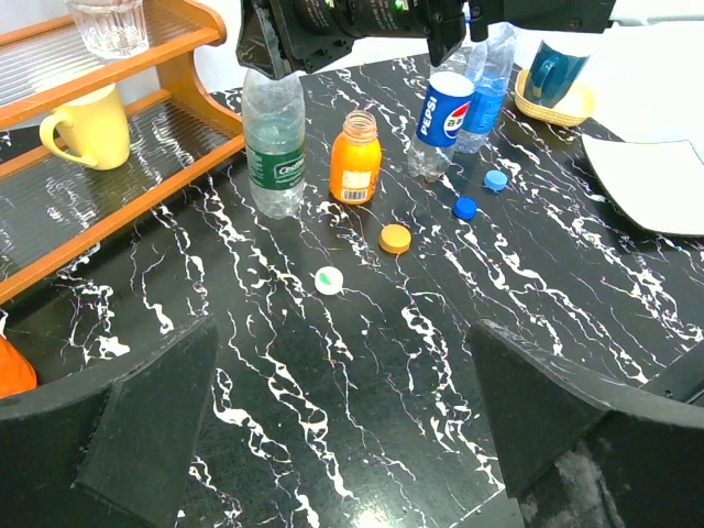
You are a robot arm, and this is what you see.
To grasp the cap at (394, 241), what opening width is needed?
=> Around 4.0cm.
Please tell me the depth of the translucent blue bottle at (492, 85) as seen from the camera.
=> Around 59.3cm.
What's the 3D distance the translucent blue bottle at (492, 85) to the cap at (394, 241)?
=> Around 26.8cm.
